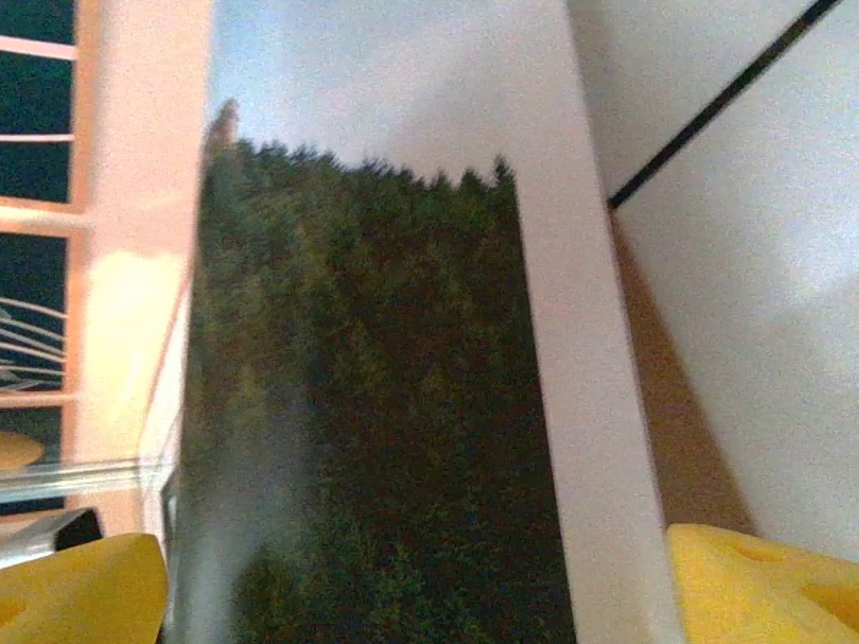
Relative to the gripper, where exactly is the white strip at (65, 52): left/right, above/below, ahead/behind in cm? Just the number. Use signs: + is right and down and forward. -22.2, -8.1, +35.1
